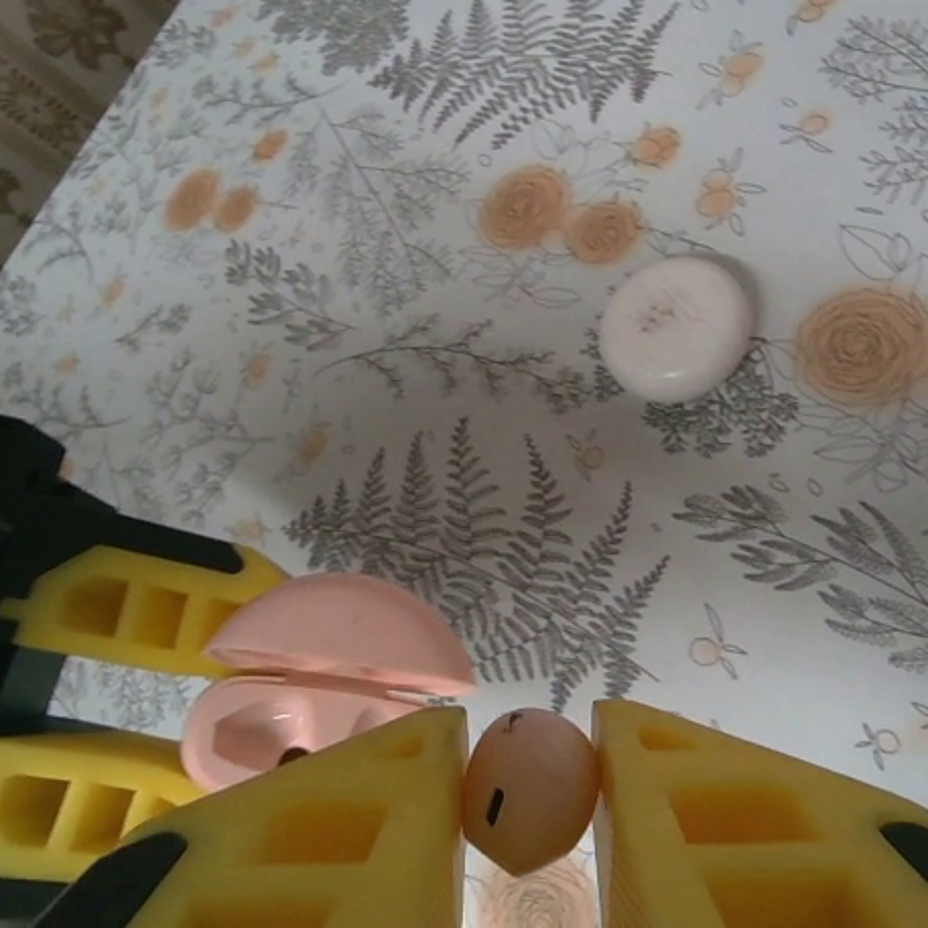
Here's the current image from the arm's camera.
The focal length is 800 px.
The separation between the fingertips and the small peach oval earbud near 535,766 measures 13 mm.
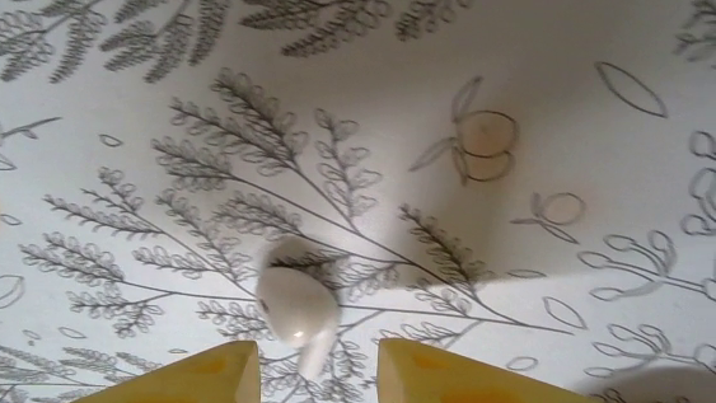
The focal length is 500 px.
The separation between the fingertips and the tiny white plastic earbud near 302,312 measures 12 mm.
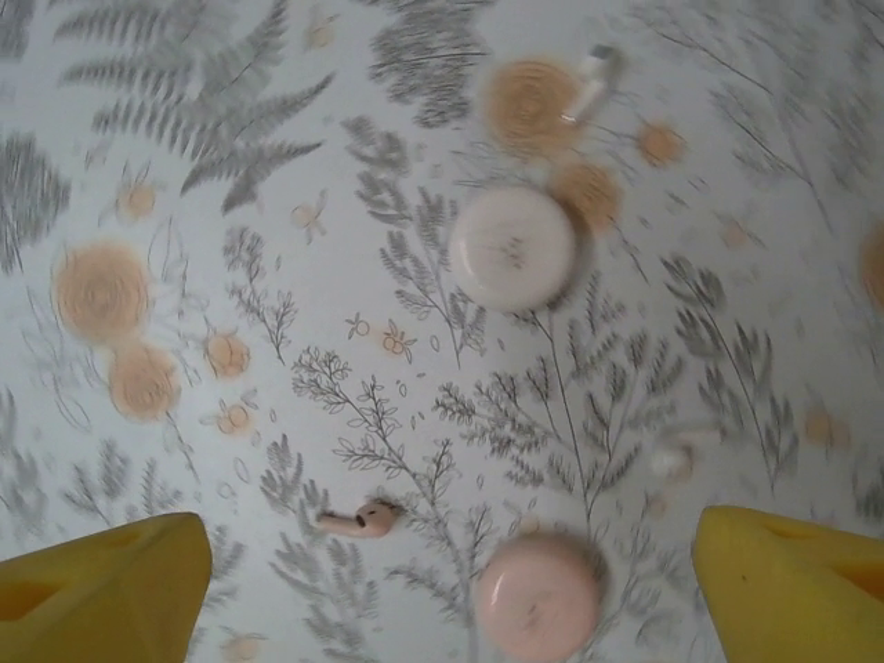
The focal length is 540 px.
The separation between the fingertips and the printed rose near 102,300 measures 200 mm.
